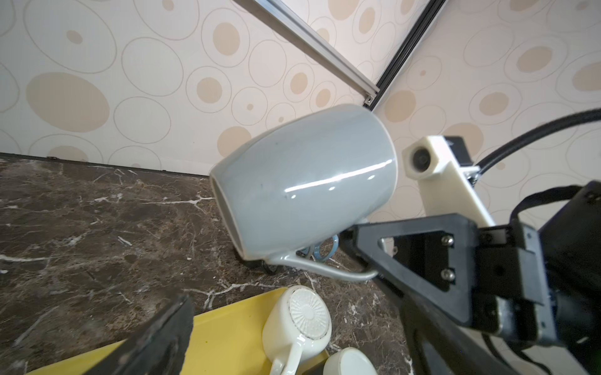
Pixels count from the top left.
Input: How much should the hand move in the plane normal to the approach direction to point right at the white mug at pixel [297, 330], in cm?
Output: In gripper coordinates, pointing the fingers straight at the white mug at pixel [297, 330] calls for a shift of 0.2 cm to the right and 21.0 cm down.
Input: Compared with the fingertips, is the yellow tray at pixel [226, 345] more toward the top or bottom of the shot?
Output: The yellow tray at pixel [226, 345] is nearer the bottom of the shot than the fingertips.
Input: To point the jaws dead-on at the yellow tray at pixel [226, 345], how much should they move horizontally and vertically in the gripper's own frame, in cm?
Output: The gripper should go 10.4 cm to the left and 24.9 cm down.
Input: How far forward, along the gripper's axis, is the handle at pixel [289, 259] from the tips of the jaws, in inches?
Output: About 1.2 in along the axis.
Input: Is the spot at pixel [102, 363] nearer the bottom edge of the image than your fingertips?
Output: Yes.
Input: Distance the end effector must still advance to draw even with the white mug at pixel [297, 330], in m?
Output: The white mug at pixel [297, 330]: 0.118 m.
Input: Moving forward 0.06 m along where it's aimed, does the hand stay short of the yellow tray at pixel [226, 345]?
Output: yes
